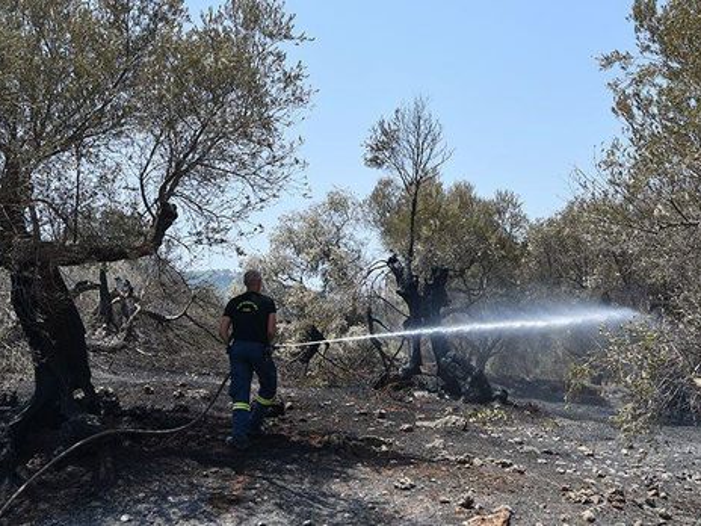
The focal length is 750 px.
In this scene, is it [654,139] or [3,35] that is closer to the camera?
[3,35]

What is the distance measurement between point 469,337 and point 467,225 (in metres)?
7.48

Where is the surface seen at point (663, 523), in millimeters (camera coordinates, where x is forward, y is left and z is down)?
(7506, -3152, 2620)

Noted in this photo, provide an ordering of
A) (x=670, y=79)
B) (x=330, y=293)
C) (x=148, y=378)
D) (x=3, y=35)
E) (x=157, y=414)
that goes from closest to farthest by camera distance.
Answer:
(x=3, y=35) < (x=670, y=79) < (x=157, y=414) < (x=148, y=378) < (x=330, y=293)

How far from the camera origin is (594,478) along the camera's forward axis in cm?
951

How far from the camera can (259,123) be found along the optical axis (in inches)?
451

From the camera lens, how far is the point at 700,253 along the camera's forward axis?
28.2 feet

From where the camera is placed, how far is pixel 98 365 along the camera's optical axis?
61.2ft

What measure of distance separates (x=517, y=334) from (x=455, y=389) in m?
21.2

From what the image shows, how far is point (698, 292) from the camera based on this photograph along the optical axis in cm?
862

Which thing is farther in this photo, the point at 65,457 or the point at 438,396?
the point at 438,396

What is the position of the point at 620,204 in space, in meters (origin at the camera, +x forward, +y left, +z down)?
(10.38, -3.75, -0.81)

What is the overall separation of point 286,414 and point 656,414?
20.0 feet

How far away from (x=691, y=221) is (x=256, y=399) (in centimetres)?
585

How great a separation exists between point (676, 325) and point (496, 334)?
91.3ft

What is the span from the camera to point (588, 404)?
2702 cm

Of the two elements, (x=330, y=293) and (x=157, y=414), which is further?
(x=330, y=293)

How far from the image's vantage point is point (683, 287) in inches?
370

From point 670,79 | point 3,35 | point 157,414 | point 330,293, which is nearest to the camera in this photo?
point 3,35

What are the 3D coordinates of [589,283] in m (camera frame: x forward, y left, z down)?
(31.67, -10.14, 0.86)

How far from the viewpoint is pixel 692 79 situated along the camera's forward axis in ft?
27.5

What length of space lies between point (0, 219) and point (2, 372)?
6788 mm

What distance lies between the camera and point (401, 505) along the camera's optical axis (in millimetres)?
7623
